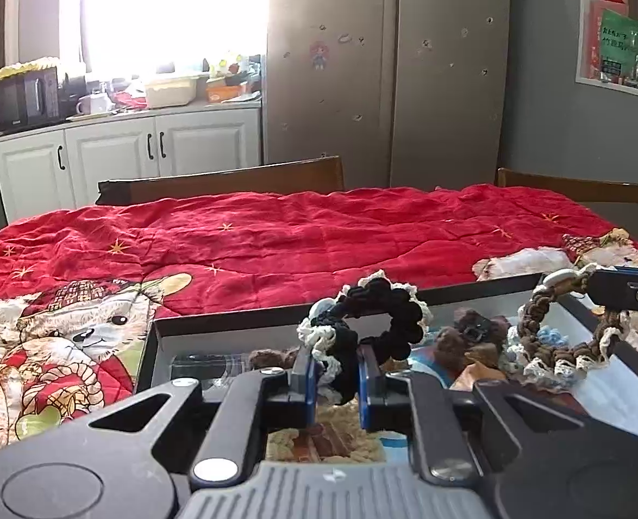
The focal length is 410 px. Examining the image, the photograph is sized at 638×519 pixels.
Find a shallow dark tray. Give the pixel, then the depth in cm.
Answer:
(503, 287), 31.3 cm

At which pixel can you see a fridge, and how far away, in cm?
[394, 39], 123.6 cm

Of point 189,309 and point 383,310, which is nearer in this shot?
point 383,310

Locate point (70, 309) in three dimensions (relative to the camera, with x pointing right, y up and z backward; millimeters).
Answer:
(-233, -47, -325)

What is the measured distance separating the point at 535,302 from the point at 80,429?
0.762ft

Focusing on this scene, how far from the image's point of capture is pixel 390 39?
4.050ft

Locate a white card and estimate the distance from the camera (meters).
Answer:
(628, 399), 0.210 meters

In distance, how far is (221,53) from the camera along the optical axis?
69.96 inches

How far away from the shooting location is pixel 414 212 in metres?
0.539

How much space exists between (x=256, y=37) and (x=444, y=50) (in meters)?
1.026

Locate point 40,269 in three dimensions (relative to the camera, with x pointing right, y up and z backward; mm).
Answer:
(-323, -12, -388)

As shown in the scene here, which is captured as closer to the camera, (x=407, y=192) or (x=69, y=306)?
(x=69, y=306)

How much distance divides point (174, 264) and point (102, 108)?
160.6cm

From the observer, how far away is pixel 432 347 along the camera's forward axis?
0.927 feet

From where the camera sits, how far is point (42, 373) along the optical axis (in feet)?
0.821

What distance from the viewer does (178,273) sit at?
1.291ft

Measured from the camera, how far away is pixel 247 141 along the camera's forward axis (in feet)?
5.460

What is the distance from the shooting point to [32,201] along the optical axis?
5.233ft

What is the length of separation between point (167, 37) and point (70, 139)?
753 millimetres

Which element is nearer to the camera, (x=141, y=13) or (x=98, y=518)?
(x=98, y=518)
